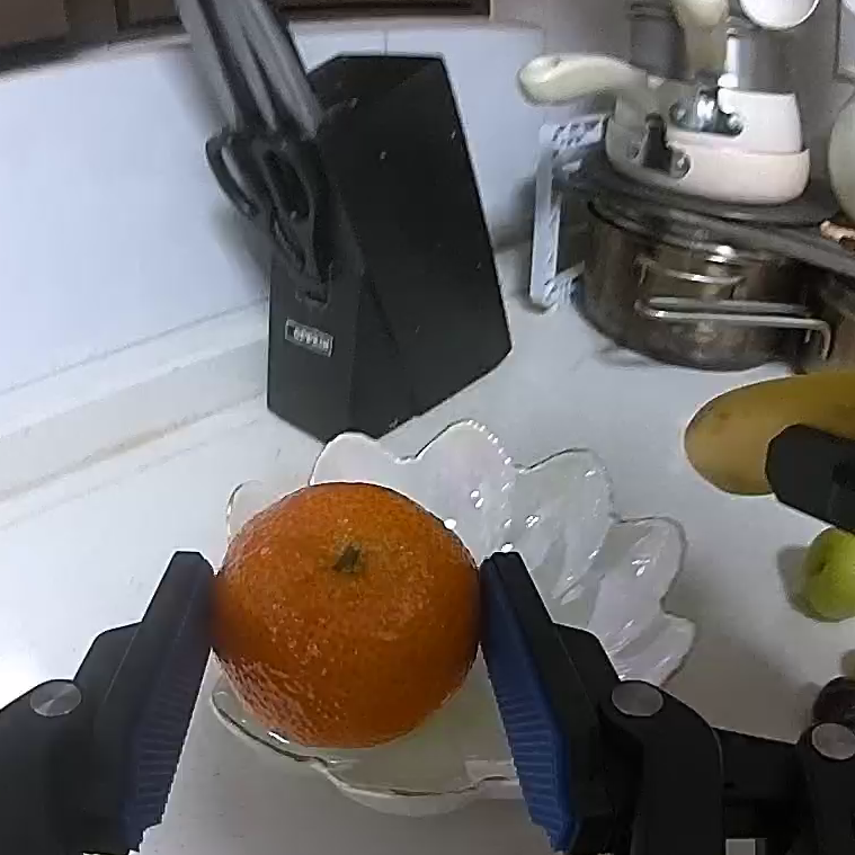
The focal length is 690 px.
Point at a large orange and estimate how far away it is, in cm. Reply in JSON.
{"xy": [343, 590], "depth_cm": 10.1}
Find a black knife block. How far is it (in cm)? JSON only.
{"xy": [406, 326], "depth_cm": 41.8}
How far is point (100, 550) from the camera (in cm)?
36.6
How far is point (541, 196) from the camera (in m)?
0.529
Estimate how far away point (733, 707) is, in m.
0.248
